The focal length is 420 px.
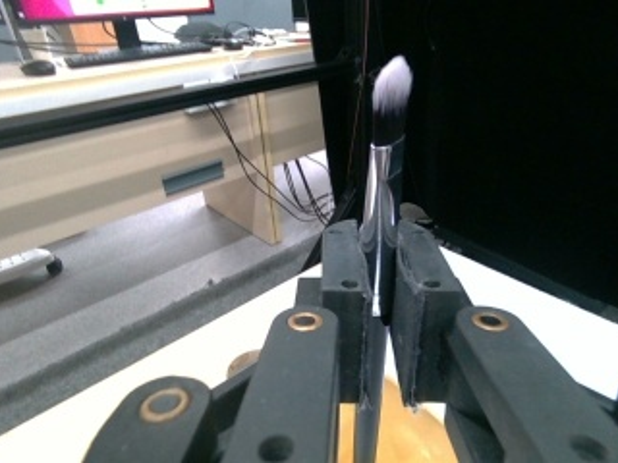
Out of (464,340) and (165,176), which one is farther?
(165,176)

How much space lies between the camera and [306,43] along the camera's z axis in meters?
1.44

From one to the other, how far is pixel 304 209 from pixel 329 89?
2.421 feet

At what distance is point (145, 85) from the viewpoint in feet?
3.71

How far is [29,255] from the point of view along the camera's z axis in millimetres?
1592

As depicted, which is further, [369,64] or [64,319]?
[64,319]

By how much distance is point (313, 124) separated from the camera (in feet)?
5.37

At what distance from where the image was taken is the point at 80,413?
0.35 m

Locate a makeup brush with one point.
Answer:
(389, 126)

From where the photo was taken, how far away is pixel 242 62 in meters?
1.30

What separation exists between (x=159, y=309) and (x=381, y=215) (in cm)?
148.0

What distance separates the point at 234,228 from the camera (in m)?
1.91

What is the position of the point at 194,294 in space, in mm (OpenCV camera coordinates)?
(-405, 222, 1508)

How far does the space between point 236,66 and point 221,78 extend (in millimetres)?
72

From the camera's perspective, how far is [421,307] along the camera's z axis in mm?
75

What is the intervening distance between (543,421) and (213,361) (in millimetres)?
369

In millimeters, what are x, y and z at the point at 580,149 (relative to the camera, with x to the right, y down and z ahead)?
(547, -166, 813)

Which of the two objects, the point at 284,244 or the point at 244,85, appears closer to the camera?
the point at 244,85
